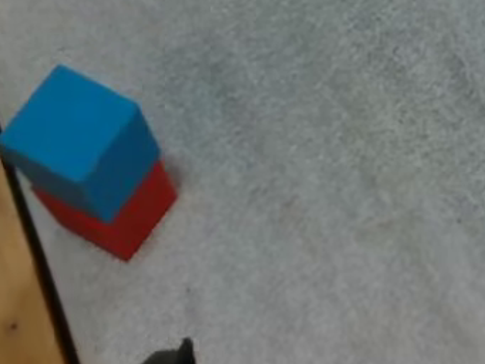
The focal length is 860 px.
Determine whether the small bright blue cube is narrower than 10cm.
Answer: Yes.
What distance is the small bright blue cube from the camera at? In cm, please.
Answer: Depth: 32cm.
